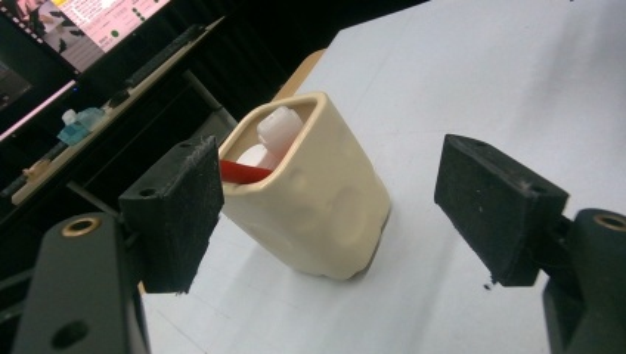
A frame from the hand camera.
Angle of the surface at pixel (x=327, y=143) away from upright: 4 deg
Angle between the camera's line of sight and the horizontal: 34 deg
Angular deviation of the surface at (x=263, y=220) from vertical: 0 deg
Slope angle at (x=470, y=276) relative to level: 0 deg
